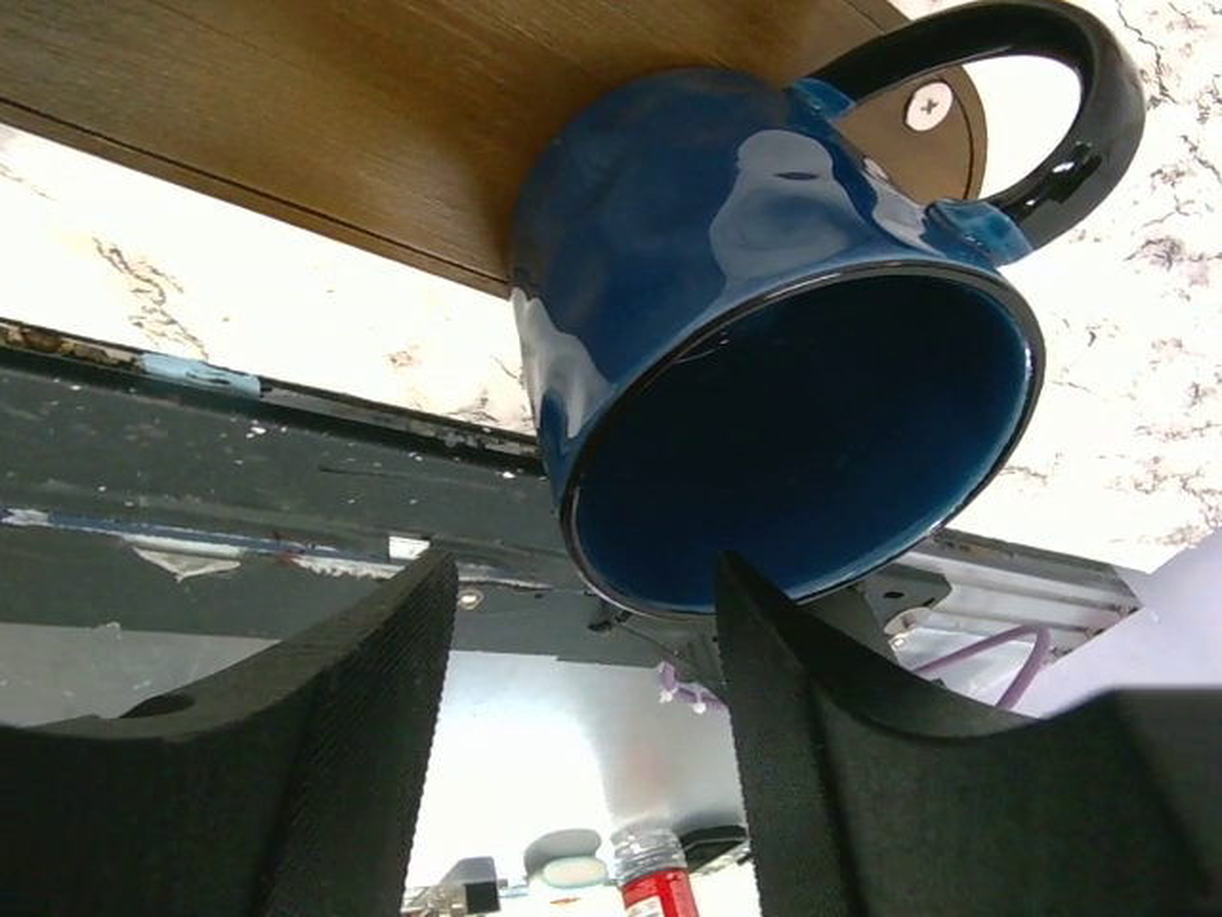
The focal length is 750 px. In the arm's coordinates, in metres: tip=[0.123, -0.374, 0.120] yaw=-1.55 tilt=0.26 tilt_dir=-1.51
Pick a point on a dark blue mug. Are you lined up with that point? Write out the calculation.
Dark blue mug: pixel (783, 358)
Where the gripper would land: (498, 262)
Offset right in the picture ≈ 0.065 m
Offset up in the picture ≈ -0.003 m
Picture right, in the arm's axes = (cos(yaw), sin(yaw)) = (cos(-1.55), sin(-1.55)) = (0.021, -1.000)
Picture up, in the arm's axes = (-sin(yaw), cos(yaw)) = (1.000, 0.021)
Move = offset right × picture right + offset up × picture up = 0.065 × (0.021, -1.000) + (-0.003) × (1.000, 0.021) = (-0.002, -0.065) m
Target = tip + move = (0.123, -0.374) + (-0.002, -0.065) = (0.121, -0.439) m
Length of the move = √((-0.002)² + (-0.065)²) = 0.065 m
Lined up (within 0.02 m)? 0.065 ≥ 0.02, so no
